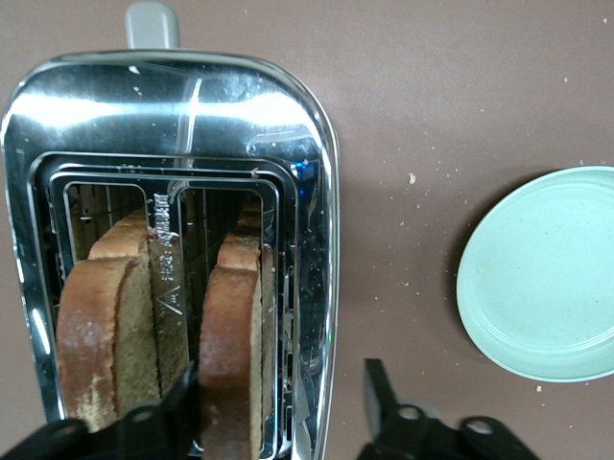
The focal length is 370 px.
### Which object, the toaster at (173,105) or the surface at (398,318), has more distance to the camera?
The surface at (398,318)

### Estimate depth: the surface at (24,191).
16.4cm

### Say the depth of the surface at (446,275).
35.0cm

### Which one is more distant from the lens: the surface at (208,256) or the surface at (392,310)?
The surface at (392,310)

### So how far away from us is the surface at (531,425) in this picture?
38.6cm

